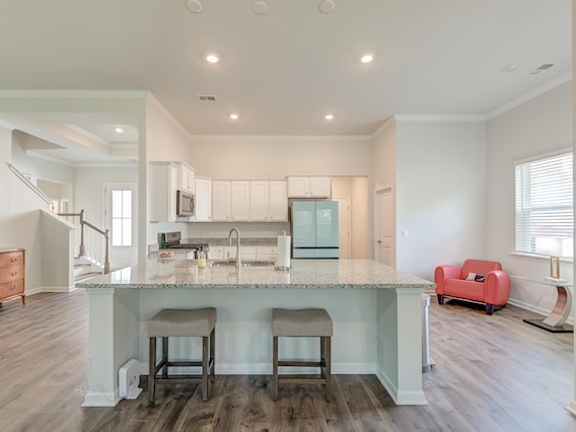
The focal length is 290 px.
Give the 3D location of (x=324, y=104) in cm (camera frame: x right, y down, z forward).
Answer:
(54, -170, 454)

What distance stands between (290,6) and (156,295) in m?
2.67

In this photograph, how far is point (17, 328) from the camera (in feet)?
11.3

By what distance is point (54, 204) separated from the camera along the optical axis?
7.44m

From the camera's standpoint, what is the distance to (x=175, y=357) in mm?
2441

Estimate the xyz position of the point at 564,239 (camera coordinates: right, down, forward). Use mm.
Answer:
(3421, 296, 3791)

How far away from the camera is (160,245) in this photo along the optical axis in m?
4.48

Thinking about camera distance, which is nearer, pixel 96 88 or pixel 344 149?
pixel 96 88

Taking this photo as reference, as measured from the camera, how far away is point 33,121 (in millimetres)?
4330

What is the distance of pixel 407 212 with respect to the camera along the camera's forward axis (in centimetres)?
518

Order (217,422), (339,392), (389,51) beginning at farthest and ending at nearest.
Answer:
(389,51)
(339,392)
(217,422)

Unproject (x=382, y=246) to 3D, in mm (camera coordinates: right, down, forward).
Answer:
(1831, 602, 5796)

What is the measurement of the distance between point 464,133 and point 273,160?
3502 mm

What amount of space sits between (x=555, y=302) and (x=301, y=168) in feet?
14.5

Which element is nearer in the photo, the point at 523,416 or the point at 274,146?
the point at 523,416

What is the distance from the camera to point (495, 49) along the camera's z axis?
3.21m

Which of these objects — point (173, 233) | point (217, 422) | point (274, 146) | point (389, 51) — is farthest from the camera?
point (274, 146)

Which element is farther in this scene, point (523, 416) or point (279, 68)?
point (279, 68)

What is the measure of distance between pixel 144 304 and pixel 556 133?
17.7ft

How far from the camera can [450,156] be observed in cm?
523

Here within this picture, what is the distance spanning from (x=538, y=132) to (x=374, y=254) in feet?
10.5

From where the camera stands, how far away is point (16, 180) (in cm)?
463

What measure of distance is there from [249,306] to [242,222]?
3.73 meters
